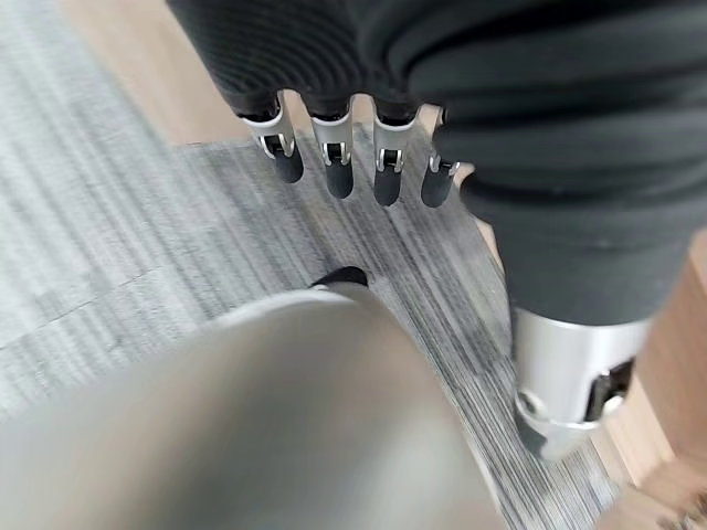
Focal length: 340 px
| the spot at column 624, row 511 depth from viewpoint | 62 centimeters. |
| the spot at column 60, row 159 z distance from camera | 50 centimeters. |
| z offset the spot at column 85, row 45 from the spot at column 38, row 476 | 41 centimeters. |
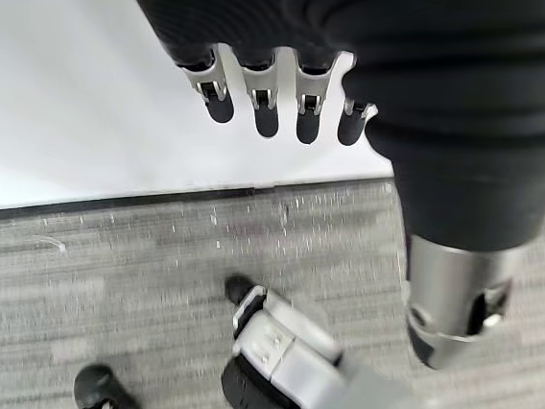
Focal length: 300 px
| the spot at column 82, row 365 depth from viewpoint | 53 centimeters. |
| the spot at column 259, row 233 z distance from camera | 57 centimeters. |
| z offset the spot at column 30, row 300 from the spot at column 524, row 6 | 48 centimeters. |
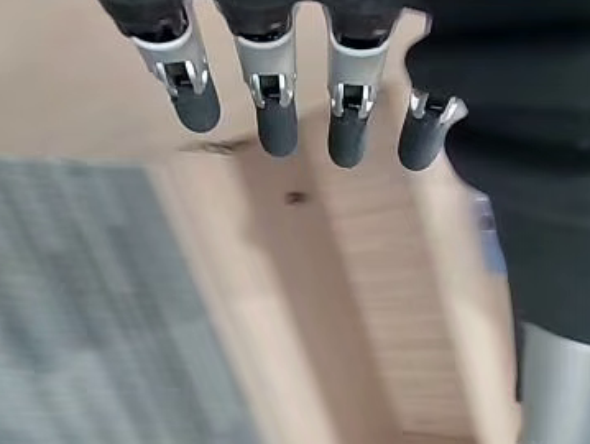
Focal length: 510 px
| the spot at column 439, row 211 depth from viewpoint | 60 centimeters. |
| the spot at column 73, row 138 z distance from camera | 60 centimeters. |
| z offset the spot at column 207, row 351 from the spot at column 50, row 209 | 16 centimeters. |
